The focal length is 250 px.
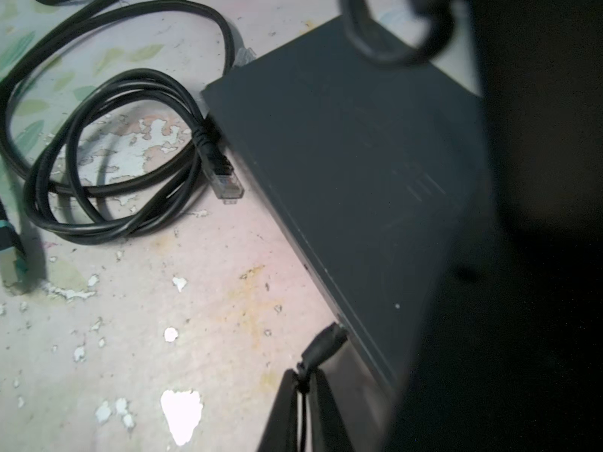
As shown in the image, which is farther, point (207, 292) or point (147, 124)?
point (147, 124)

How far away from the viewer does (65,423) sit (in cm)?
11.2

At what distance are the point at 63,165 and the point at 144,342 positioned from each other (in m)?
0.137

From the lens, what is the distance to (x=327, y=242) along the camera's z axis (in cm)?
9.8

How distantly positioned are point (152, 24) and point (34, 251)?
0.191 metres

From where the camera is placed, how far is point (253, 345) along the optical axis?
0.113 meters

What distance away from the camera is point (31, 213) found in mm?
149

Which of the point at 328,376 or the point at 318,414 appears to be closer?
the point at 318,414

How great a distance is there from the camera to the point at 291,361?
108mm

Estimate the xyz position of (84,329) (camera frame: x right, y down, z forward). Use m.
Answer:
(-0.112, 0.050, 0.128)

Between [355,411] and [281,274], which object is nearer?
[355,411]

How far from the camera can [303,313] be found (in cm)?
11.4

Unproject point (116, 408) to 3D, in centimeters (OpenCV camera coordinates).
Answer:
(-8.4, 7.8, 11.2)

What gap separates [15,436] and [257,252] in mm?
136

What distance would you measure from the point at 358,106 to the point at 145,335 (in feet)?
0.488

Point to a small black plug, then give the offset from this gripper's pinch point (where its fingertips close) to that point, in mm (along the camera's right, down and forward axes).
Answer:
(327, 340), offset (12, -9, 13)

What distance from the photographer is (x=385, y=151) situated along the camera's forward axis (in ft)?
0.381

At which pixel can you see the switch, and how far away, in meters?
(344, 156), 0.116 meters

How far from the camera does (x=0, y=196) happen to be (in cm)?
17.5
